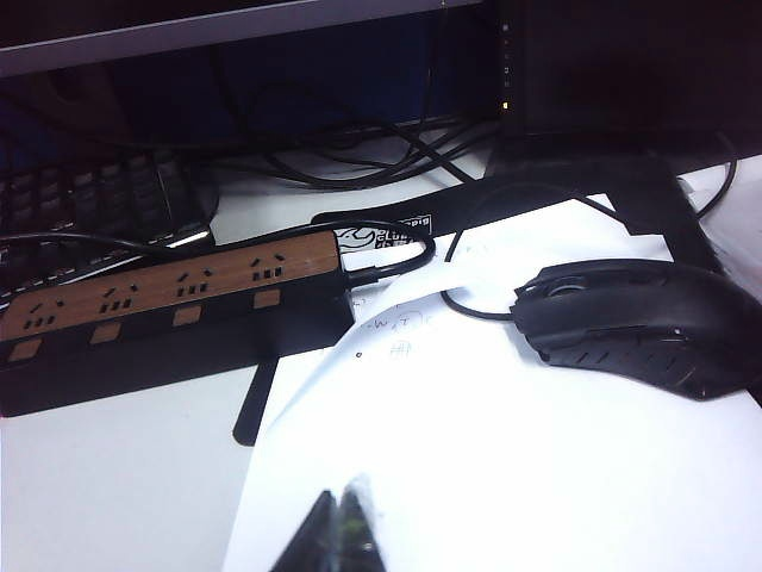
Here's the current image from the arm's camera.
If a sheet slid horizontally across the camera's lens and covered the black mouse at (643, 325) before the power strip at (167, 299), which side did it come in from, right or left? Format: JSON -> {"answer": "right"}
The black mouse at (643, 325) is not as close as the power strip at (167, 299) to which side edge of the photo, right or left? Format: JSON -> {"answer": "left"}
